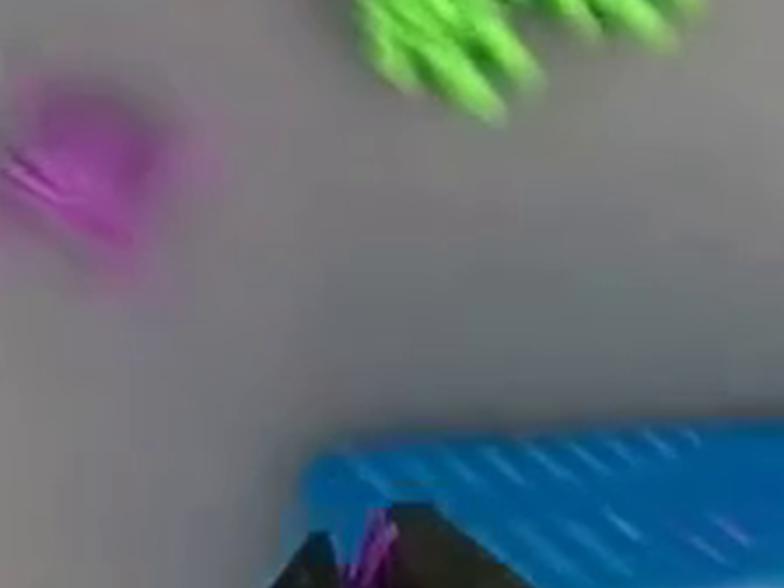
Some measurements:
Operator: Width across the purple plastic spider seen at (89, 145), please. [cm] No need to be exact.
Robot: approx. 2 centimeters
